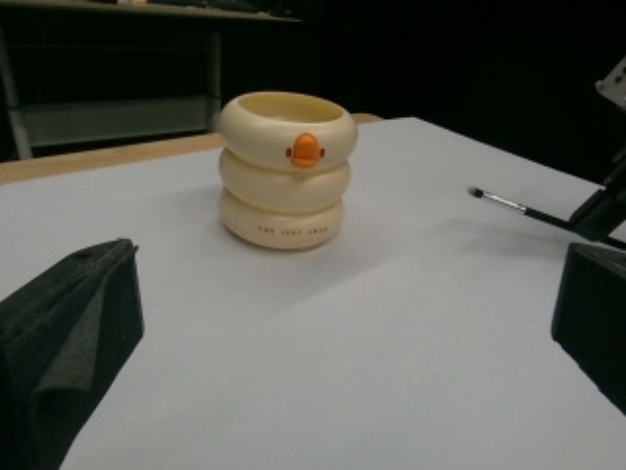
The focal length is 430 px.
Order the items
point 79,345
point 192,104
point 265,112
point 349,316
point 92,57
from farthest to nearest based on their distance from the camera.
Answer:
point 192,104, point 92,57, point 265,112, point 349,316, point 79,345

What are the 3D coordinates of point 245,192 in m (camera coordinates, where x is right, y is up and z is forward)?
(-0.048, 0.030, 0.303)

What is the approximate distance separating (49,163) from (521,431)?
0.489 metres

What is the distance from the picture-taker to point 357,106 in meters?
1.632

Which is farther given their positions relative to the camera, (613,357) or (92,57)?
(92,57)

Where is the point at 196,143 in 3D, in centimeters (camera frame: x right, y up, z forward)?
(-15.3, 11.9, 55.3)

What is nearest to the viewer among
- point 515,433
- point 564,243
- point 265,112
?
point 515,433

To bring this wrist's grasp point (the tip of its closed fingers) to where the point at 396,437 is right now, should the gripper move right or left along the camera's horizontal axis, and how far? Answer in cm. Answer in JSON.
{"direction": "right", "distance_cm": 3.2}

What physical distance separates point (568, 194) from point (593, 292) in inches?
19.55

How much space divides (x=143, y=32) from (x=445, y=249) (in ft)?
5.327

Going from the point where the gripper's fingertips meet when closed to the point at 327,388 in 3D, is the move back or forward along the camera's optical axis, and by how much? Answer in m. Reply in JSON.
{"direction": "forward", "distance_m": 0.109}

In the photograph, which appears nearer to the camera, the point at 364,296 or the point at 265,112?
the point at 364,296

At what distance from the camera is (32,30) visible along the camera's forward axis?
4.501 feet

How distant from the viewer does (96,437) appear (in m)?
0.183

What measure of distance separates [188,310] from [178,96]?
1.707 m

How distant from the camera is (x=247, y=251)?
322 mm

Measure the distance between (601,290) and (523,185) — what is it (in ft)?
1.603

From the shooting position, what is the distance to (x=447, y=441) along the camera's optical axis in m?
0.204

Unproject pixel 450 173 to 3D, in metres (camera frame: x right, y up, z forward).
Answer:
(0.168, 0.075, 0.521)

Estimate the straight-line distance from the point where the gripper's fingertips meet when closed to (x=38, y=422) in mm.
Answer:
75

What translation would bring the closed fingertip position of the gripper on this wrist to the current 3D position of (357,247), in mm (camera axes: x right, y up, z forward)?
(28, -3, 231)

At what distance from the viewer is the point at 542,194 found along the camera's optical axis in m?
0.498

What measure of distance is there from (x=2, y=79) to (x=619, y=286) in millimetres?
1715

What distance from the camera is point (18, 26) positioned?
1.347m

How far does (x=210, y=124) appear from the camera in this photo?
1.865 meters

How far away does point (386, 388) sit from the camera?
227 millimetres

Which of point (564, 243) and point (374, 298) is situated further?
point (564, 243)
